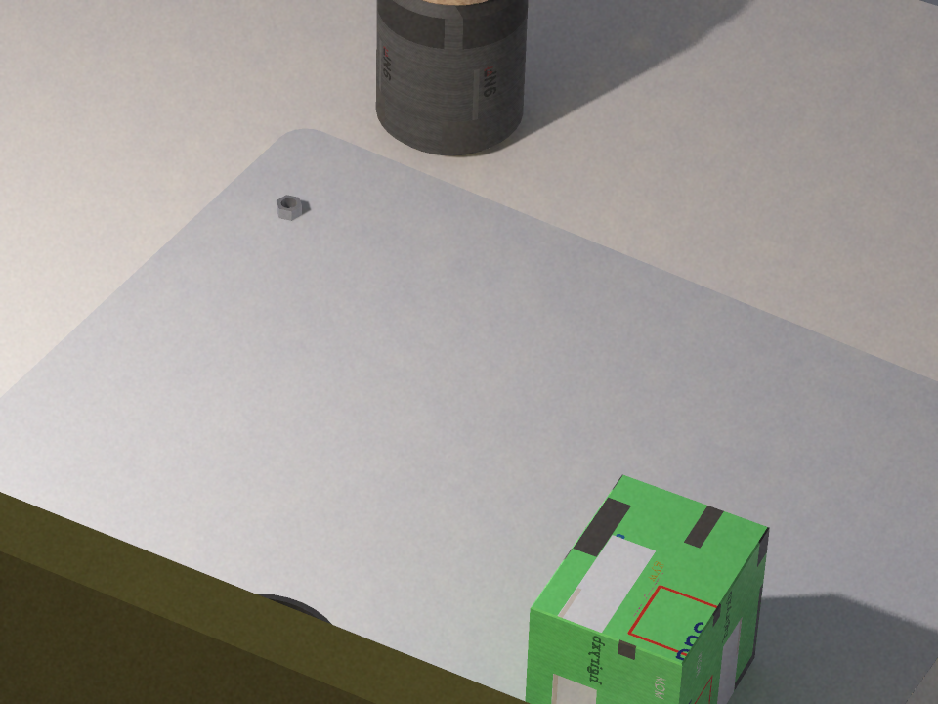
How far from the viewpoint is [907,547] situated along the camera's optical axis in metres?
1.729

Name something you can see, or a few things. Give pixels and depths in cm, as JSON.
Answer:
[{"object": "box", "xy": [649, 604], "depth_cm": 157.1}]

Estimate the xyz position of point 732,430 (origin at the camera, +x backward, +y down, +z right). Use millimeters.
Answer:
(-1789, 40, 135)

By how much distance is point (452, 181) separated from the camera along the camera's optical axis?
76.23 inches

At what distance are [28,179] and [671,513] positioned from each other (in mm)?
490

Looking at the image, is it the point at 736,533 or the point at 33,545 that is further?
the point at 736,533

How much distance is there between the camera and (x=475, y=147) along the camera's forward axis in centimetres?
194.5

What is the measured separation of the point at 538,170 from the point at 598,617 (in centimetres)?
44.0

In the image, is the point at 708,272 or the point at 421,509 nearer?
the point at 421,509

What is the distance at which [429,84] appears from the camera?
191.4cm

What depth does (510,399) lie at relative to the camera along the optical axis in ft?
5.915

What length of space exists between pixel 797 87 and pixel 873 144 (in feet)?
0.211

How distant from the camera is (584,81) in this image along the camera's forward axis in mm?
2007

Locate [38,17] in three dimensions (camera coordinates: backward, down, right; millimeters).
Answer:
(-2041, -196, -252)

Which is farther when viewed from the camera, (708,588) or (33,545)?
(708,588)

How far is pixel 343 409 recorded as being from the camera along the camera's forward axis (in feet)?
5.886

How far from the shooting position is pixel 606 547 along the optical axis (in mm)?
1598

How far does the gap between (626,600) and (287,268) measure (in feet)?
1.250
